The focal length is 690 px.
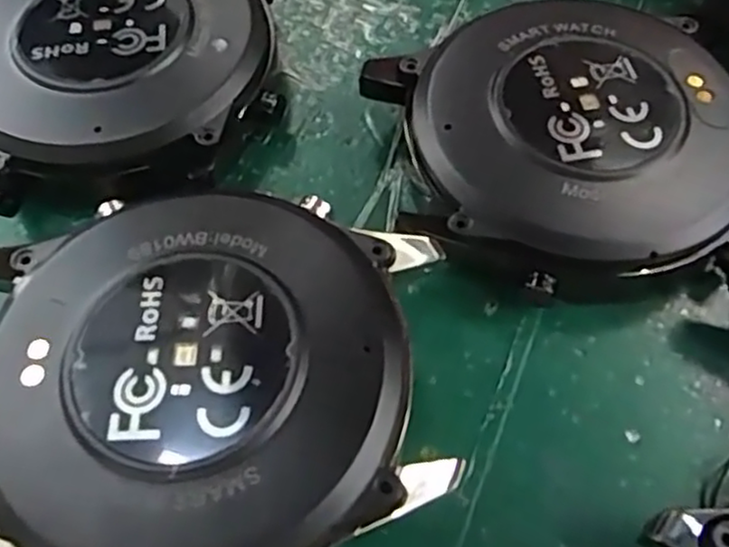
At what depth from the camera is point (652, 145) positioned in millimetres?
82

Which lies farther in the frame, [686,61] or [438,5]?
[438,5]

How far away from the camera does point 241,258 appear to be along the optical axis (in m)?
0.08

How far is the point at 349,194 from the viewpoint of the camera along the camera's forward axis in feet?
0.31

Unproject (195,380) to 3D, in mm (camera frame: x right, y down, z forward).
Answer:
(-17, 11, 69)

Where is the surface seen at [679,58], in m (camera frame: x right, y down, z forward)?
(0.042, -0.029, 0.090)

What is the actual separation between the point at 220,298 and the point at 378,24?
0.06 m

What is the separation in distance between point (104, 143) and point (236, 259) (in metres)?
0.03

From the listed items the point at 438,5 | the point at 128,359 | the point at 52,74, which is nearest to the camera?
the point at 128,359

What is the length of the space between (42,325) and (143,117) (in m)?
0.03

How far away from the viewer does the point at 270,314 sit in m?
0.07

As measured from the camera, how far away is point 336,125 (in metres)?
0.10

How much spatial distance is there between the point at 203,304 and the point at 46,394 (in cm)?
1.7

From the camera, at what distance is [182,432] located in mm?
67

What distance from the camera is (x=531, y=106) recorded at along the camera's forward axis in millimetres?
87

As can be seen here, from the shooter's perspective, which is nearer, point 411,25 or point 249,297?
point 249,297

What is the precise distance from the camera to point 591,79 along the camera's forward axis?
3.47 inches

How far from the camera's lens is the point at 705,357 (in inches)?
3.19

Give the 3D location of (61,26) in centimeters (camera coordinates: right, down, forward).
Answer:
(-4.2, -3.4, 9.5)

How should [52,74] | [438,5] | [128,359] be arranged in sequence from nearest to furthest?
[128,359], [52,74], [438,5]
